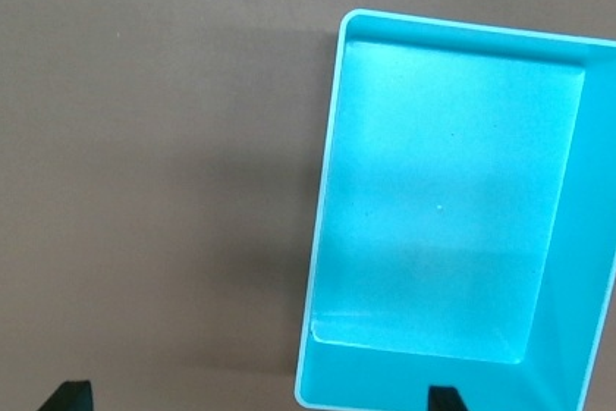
<question>What's the hand-relative offset to the blue box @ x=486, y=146?</question>
<answer>Right 0.182 m, up 0.061 m, forward 0.364 m.</answer>
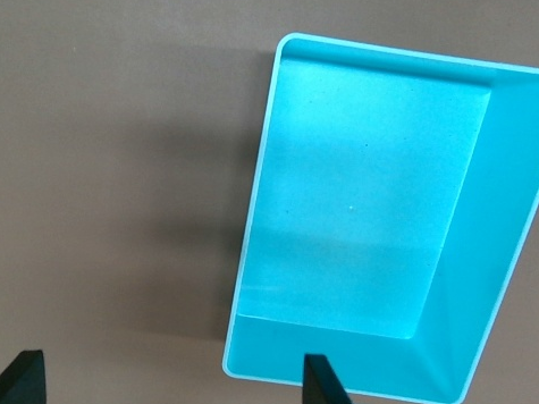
<question>What's the hand-relative offset to the blue box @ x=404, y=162?</question>
<answer>Right 0.220 m, up 0.069 m, forward 0.301 m.</answer>
